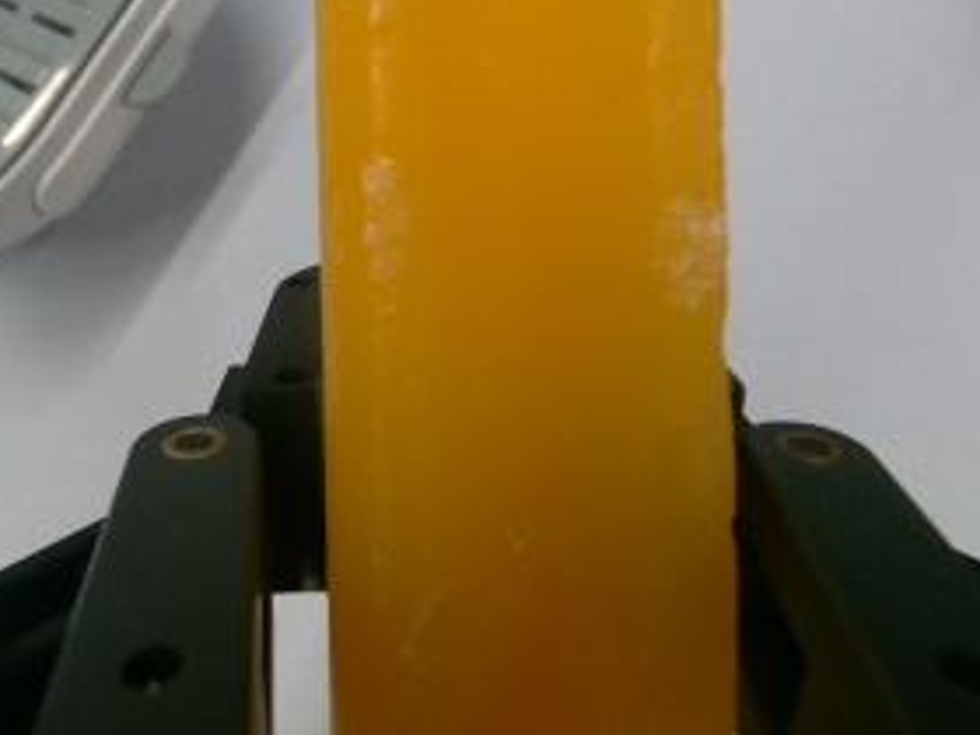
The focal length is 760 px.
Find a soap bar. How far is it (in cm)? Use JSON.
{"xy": [526, 243], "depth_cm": 6.9}
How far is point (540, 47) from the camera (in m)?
0.069
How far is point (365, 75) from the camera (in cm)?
6.9
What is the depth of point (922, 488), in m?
0.205
